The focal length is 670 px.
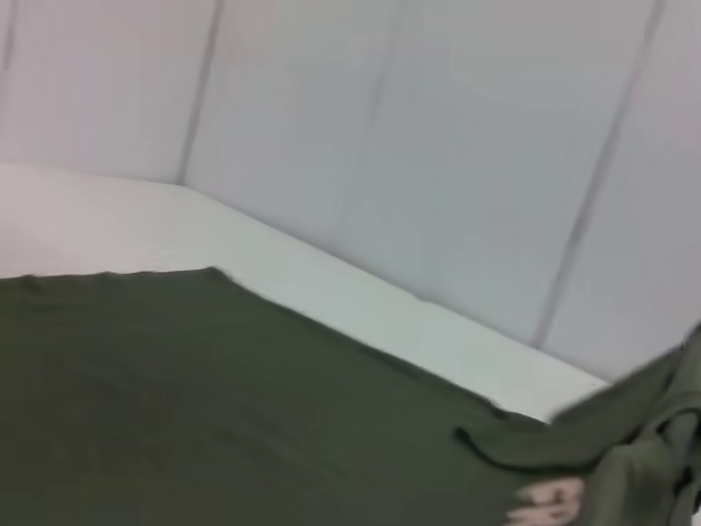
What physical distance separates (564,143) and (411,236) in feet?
0.89

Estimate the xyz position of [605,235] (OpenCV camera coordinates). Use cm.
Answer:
(35.1, -4.3, 89.8)

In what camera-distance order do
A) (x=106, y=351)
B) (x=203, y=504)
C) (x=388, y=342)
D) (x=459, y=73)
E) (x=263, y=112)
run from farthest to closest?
(x=263, y=112), (x=459, y=73), (x=388, y=342), (x=106, y=351), (x=203, y=504)

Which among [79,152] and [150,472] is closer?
[150,472]

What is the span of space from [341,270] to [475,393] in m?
0.42

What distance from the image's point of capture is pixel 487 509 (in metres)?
0.47

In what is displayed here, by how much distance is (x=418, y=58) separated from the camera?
1043 mm

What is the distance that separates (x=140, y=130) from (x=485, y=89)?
0.63 metres

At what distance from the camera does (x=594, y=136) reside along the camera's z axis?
35.42 inches

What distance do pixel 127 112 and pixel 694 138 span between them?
0.90 meters

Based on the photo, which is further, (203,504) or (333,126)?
(333,126)

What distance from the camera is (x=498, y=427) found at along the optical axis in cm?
59.6

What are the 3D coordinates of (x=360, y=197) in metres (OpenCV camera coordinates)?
(0.031, -0.117, 1.120)

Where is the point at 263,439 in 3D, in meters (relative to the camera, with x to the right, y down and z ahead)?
(-0.056, 0.123, 0.474)

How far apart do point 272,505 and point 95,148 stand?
36.63 inches

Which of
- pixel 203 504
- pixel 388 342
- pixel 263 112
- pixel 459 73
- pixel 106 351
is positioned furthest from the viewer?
pixel 263 112

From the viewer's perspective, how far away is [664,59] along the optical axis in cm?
84.7

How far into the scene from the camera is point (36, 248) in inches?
28.72

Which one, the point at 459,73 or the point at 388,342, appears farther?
the point at 459,73

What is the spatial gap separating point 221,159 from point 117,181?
0.659 ft

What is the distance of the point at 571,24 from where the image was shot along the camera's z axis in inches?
35.79

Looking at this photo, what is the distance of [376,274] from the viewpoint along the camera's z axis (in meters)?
1.10

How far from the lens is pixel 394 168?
1079 millimetres
